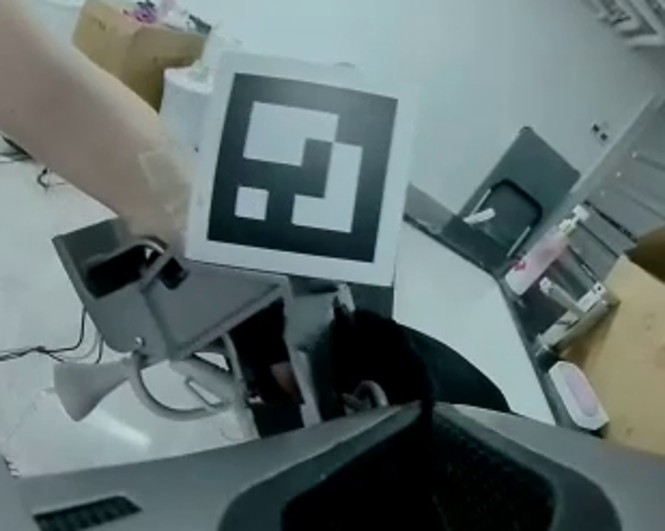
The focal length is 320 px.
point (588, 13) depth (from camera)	148.8 centimetres
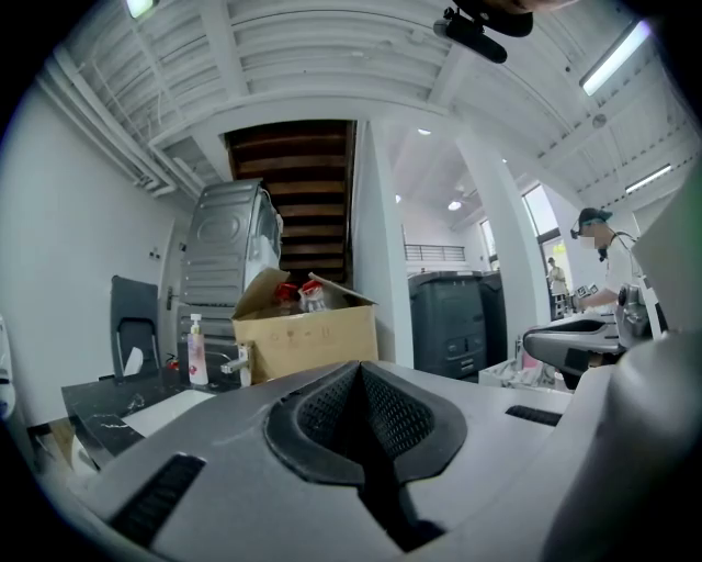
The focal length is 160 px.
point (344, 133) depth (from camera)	126.5 centimetres
